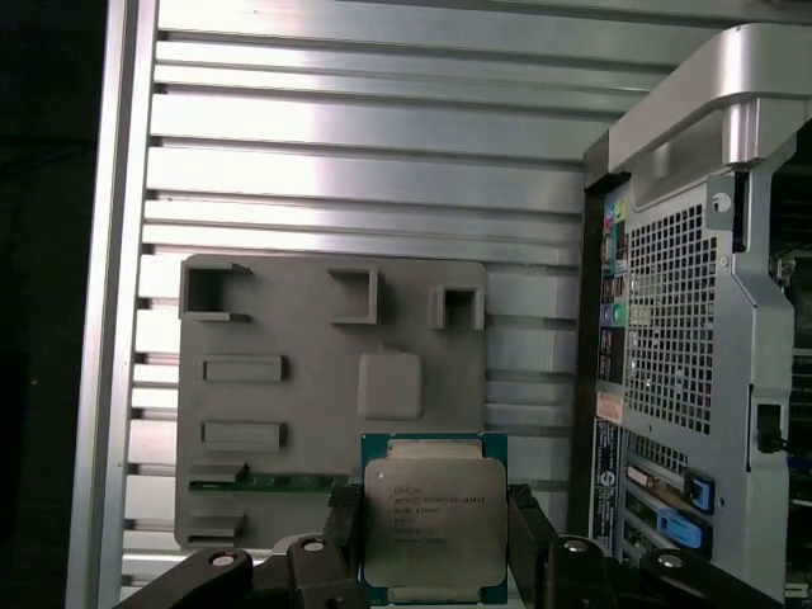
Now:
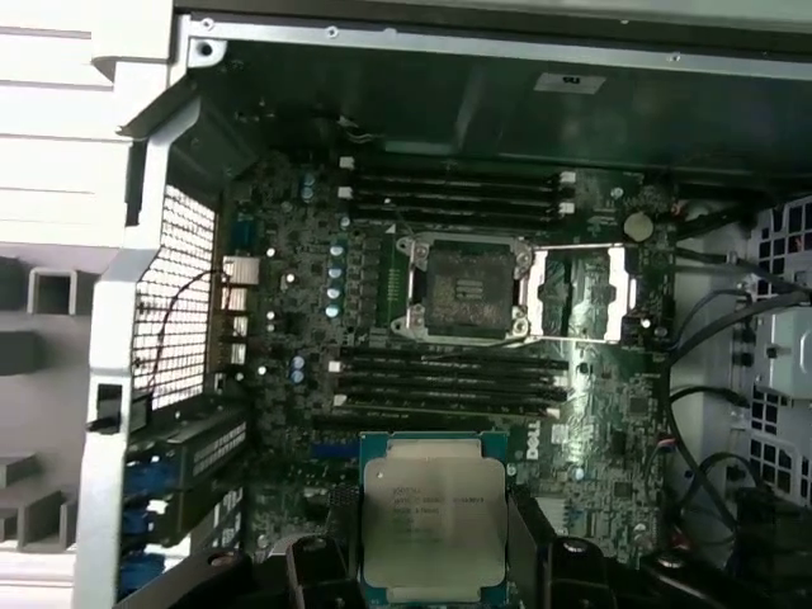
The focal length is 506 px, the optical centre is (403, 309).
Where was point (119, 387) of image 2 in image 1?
[778, 407]
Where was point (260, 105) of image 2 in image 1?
hidden
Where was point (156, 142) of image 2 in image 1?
[759, 173]
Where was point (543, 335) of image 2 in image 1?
out of view
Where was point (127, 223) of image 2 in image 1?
[734, 250]
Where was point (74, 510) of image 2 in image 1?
hidden
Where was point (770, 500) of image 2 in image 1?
out of view
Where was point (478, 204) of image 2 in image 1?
out of view
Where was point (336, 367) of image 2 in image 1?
hidden
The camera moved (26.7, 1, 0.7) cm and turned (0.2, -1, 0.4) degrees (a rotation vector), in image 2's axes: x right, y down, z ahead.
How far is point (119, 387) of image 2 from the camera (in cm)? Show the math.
Same point in image 1: (778, 407)
Lens distortion: small
With the camera's turn undone = (778, 407) rotated by (-0.2, 1, -0.4) degrees = (793, 407)
Disparity in x = 793 - 119 = 674 px
Pixels from centre = 793 - 403 = 390 px
Depth = (focal length × move right - pixels from centre × move ahead) / disparity = (506 × 26.7 - 390 × 0.7) / 674 = (13510.2 - 273) / 674 = 13237.2 / 674 = 19.6 cm
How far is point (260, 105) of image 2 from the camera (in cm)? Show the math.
Same point in image 1: hidden, so can't triangulate
Estimated depth ≈ 27.7 cm
